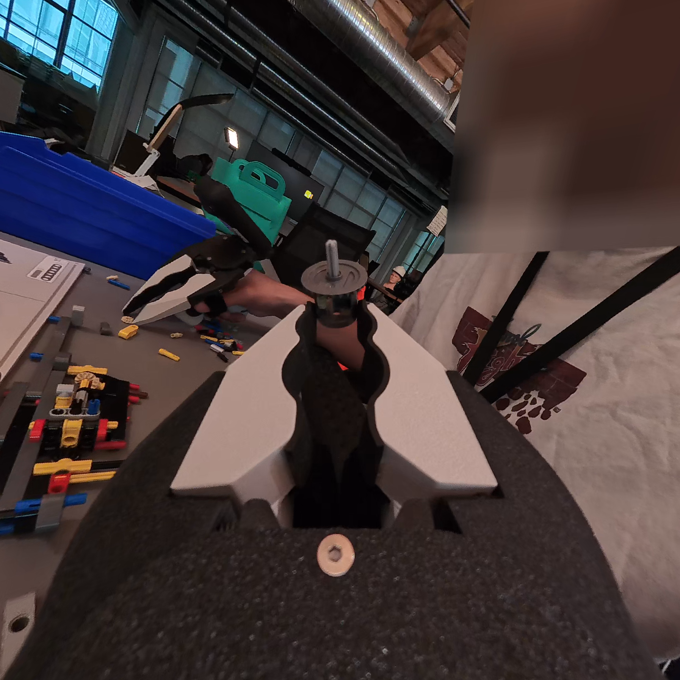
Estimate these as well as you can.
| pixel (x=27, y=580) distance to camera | 13.1 cm |
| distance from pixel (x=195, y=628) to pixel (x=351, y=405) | 35.3 cm |
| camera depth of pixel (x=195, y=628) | 4.2 cm |
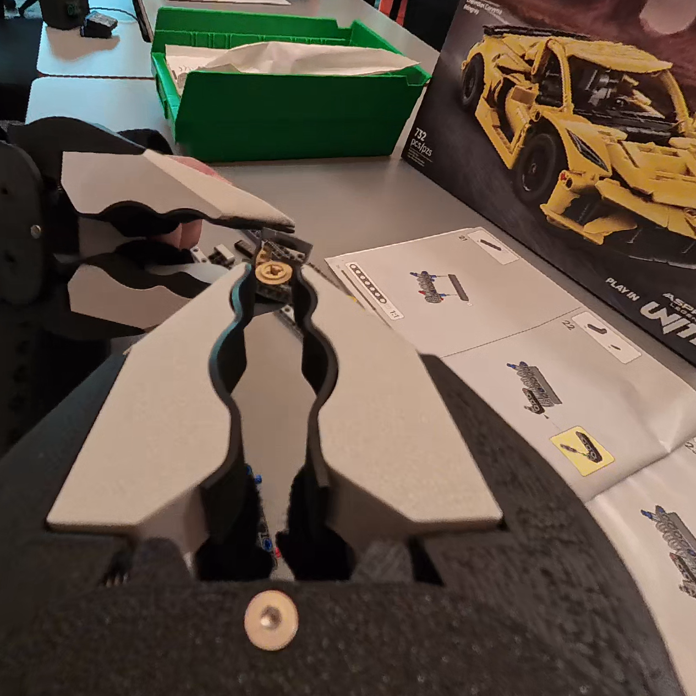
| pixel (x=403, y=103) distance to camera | 51.5 cm |
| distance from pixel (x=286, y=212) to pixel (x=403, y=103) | 20.5 cm |
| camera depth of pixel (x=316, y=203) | 47.3 cm |
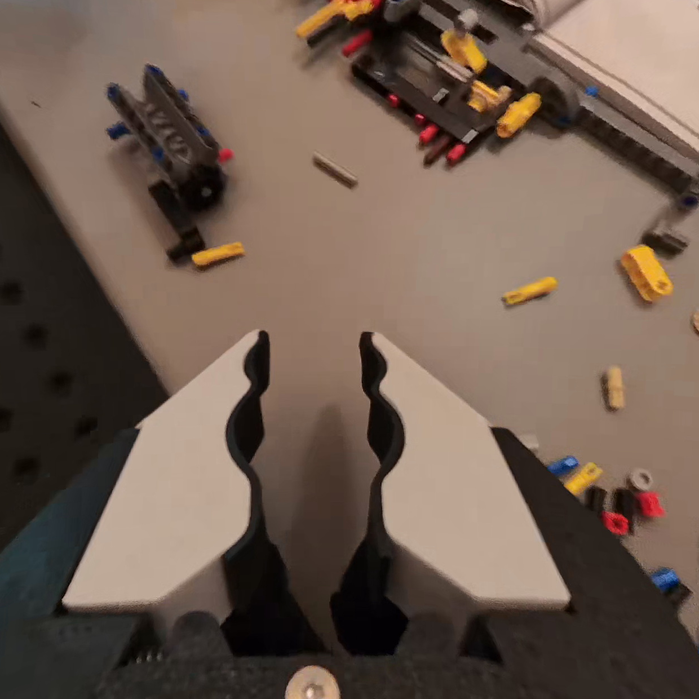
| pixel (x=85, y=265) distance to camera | 18.5 cm |
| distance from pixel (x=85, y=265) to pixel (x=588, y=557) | 19.8 cm |
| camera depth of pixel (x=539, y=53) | 23.9 cm |
